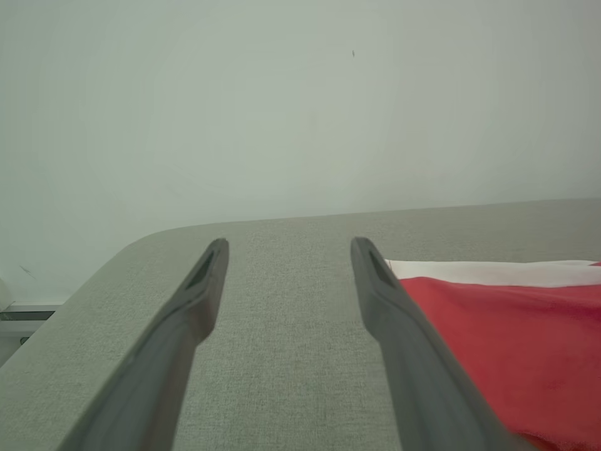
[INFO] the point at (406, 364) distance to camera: 7.1 centimeters
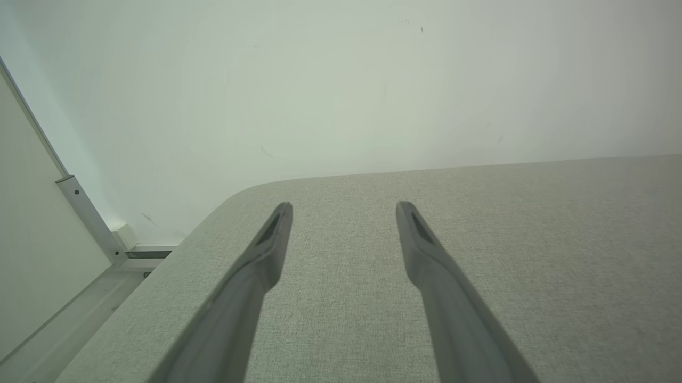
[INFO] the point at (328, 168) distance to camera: 72.2 centimeters
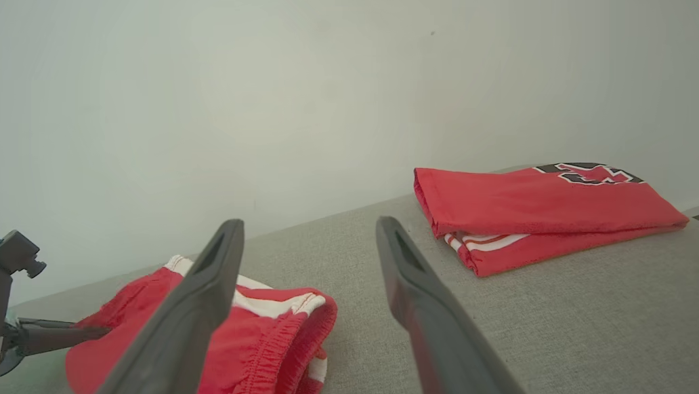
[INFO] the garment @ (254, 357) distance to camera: 20.5 centimeters
